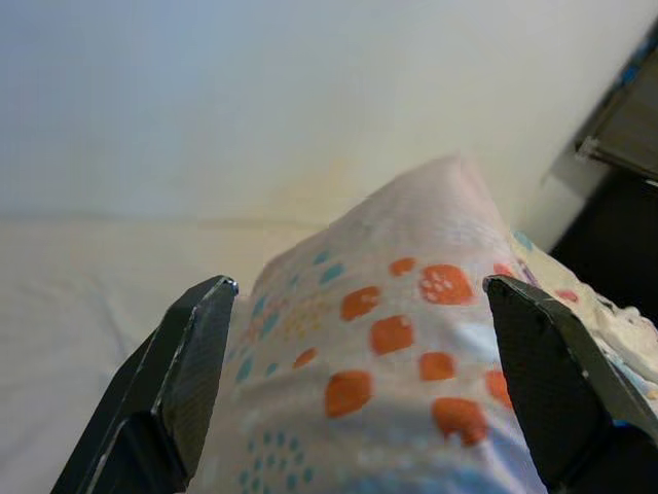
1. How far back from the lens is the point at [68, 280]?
Roughly 59.9 cm.
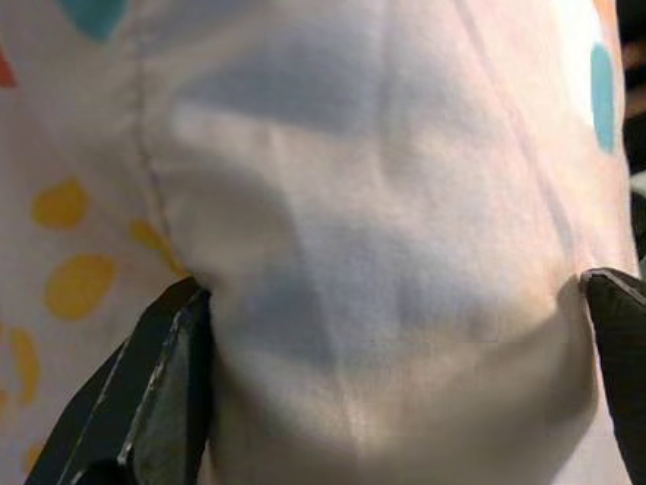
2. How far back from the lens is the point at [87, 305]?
Roughly 11.7 cm.
